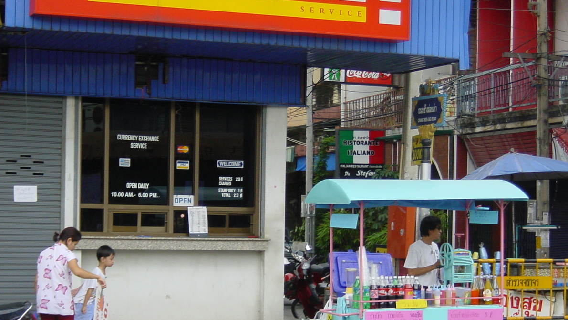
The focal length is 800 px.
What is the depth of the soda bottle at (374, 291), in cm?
843.8
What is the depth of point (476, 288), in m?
9.055
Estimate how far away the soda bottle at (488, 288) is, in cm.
893.8
